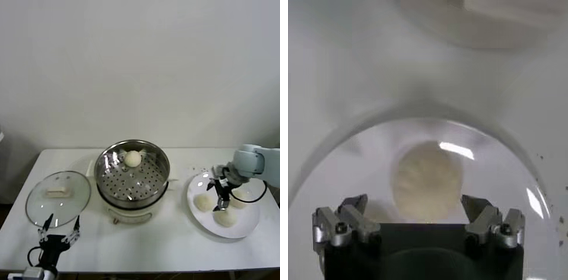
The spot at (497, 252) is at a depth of 14.5 centimetres.
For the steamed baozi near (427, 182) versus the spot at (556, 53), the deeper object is the spot at (556, 53).
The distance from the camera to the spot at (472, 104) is 32.6 centimetres.
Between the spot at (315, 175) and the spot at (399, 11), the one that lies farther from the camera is the spot at (399, 11).
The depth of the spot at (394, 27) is 31.3 centimetres.
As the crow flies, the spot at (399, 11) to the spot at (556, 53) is 21.7 centimetres.
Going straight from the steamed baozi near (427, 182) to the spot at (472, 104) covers 11.3 centimetres.
